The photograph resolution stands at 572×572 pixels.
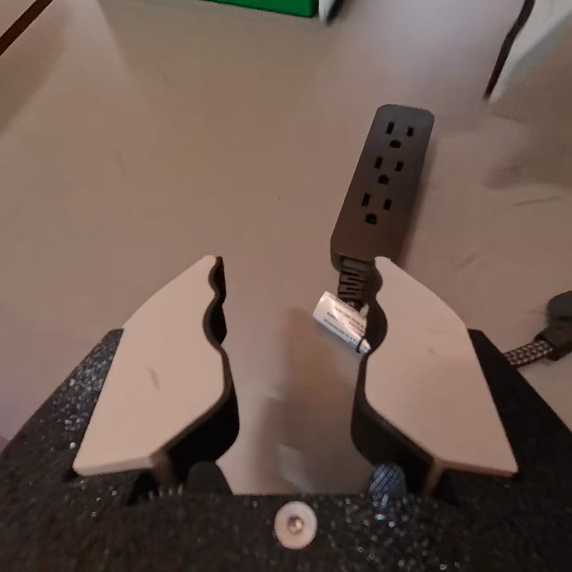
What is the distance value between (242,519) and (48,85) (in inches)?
15.94

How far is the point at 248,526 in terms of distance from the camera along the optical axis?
0.049 metres

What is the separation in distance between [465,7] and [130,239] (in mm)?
336

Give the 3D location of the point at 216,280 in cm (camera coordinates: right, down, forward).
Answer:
(-2.3, -0.2, 11.6)

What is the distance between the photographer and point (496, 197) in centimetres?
21.9

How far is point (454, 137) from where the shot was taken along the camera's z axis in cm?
24.1

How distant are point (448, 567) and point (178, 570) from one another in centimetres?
3.5

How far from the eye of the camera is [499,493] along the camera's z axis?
55 mm

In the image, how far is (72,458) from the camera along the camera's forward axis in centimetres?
6.2

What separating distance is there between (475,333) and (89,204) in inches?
10.74

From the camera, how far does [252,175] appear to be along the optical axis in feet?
0.831

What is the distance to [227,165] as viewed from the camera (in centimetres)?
26.0

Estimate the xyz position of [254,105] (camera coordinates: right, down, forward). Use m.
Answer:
(-0.024, -0.145, 0.280)

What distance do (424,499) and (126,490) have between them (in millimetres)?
47

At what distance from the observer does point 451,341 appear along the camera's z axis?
85mm

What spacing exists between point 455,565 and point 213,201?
23.9cm

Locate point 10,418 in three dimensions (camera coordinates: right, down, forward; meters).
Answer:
(-0.161, 0.078, 0.208)

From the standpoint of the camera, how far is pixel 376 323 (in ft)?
0.330
